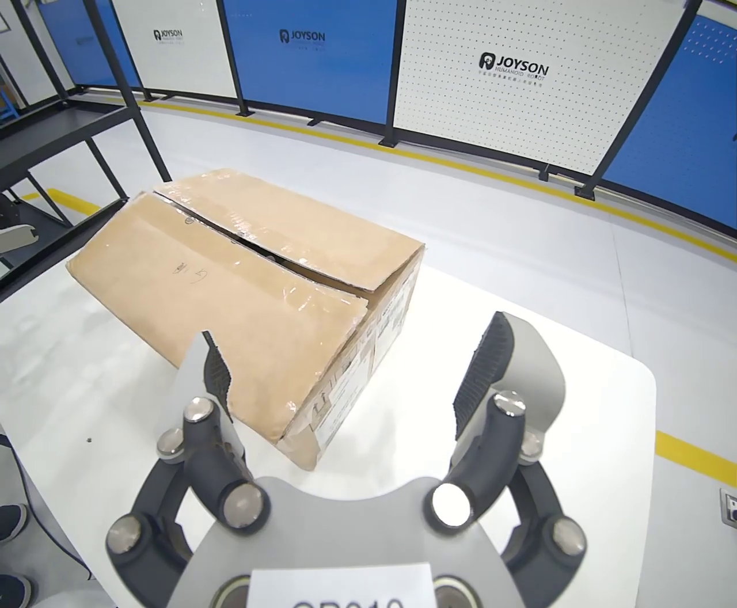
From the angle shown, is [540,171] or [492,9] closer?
[492,9]

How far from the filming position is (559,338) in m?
0.415

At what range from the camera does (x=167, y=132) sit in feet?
7.273

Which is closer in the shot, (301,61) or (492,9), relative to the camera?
(492,9)

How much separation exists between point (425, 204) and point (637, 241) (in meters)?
1.225

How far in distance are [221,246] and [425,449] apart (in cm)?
31.0

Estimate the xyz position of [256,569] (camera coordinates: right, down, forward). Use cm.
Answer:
(-1.9, 4.8, 4.8)

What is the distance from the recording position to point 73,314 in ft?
1.396

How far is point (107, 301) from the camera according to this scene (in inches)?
9.83

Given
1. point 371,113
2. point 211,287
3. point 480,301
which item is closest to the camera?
point 211,287

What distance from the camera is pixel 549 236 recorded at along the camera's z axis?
59.57 inches

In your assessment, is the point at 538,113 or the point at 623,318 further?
the point at 538,113

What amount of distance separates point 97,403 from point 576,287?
5.401 feet

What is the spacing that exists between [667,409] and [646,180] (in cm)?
152.9

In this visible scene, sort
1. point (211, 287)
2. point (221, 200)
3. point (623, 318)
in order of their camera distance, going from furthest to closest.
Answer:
1. point (623, 318)
2. point (221, 200)
3. point (211, 287)

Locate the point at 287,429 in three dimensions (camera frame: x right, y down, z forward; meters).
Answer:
(-0.053, 0.086, 0.188)

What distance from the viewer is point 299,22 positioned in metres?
1.792

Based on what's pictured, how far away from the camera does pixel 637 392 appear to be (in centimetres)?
36.2

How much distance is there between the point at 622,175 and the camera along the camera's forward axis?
1.694 meters

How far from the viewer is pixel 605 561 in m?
0.254

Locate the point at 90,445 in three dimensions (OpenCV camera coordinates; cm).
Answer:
(-32.3, 16.7, 30.7)

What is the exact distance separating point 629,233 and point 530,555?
85.45 inches

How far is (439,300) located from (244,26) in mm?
2698
